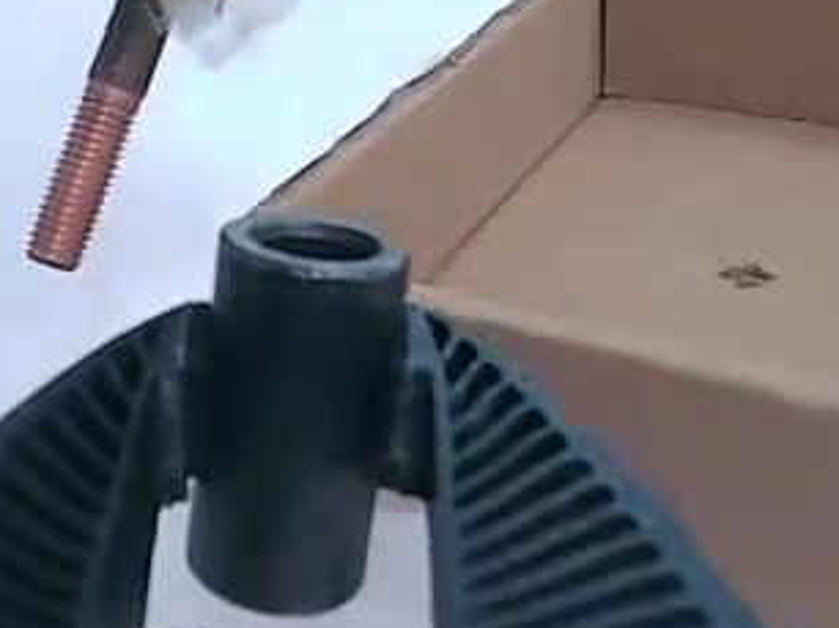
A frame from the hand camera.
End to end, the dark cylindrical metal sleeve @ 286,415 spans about 3.9cm.
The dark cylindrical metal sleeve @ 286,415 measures 1.9cm across.
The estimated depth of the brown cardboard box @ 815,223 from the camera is 26.5cm.
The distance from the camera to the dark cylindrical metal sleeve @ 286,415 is 11.7cm.
